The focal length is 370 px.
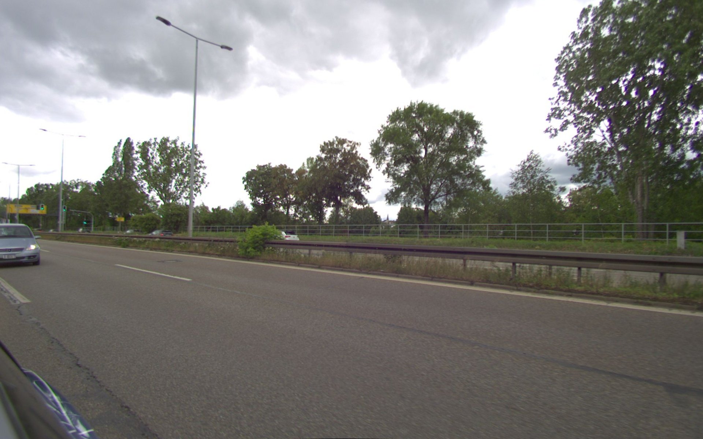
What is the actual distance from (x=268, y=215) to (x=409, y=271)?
5137 centimetres

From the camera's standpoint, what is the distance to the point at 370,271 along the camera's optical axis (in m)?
10.3

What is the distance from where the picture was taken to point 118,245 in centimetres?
2515

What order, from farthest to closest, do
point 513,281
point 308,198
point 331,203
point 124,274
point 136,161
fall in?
point 136,161 > point 308,198 > point 331,203 > point 124,274 > point 513,281

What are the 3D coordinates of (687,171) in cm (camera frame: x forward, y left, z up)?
(2448, -2287, 304)

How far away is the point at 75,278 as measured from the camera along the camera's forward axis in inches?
400

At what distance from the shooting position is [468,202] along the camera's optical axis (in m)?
37.8

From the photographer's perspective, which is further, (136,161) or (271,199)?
(136,161)

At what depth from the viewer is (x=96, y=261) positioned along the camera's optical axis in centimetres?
1495

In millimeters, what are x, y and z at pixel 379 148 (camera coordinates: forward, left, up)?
(35423, -3286, 6578)

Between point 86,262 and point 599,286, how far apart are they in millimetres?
16879

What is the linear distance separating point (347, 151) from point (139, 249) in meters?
25.2

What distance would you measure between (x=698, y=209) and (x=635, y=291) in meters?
27.4

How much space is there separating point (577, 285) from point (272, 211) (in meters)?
50.9

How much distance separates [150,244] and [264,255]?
11.5m

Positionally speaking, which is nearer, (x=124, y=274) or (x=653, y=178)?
(x=124, y=274)

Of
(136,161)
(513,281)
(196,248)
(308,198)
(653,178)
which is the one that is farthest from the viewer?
(136,161)

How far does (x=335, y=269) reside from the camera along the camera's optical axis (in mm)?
11191

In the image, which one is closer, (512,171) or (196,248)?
(196,248)

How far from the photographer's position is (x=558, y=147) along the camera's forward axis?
103 feet

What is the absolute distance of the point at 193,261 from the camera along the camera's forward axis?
14265mm

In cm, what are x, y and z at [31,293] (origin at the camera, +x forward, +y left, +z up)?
(790, 681, -159)

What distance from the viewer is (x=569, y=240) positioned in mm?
26619
